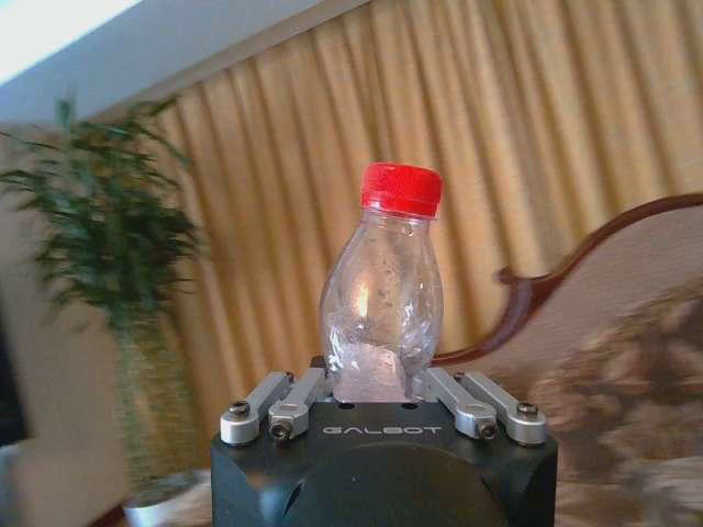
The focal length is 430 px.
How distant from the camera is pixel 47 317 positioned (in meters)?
2.361

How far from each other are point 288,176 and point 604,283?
5.247ft

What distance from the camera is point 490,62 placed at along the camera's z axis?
76.08 inches

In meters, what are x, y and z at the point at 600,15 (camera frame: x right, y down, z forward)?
(1.075, -1.066, 1.813)

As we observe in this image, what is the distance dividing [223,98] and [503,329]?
76.94 inches

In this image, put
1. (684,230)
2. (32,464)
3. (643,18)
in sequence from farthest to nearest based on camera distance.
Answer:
1. (32,464)
2. (643,18)
3. (684,230)

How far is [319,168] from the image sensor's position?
2279 mm

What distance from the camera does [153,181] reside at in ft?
6.842

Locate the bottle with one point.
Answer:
(383, 291)

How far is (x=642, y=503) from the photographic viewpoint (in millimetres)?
967

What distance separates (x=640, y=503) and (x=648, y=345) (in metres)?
0.384

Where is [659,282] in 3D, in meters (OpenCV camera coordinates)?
(0.917, 0.048, 1.251)

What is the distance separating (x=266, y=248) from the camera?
7.929ft

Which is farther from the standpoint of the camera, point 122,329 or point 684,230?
point 122,329

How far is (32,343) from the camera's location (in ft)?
7.471

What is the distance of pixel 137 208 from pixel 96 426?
1.457 metres

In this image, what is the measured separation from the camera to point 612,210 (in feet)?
6.042

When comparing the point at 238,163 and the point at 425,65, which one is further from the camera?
the point at 238,163
